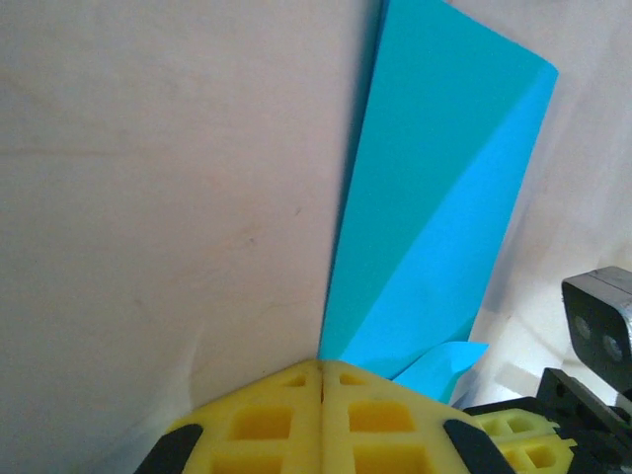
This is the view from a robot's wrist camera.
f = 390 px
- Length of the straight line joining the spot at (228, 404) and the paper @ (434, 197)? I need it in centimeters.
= 7
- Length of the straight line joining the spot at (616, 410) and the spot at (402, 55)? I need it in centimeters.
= 20
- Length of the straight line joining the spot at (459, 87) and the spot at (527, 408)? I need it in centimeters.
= 16
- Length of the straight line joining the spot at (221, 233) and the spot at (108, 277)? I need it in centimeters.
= 2
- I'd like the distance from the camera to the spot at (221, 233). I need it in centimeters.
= 6
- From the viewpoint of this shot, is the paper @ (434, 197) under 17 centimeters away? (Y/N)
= Y.
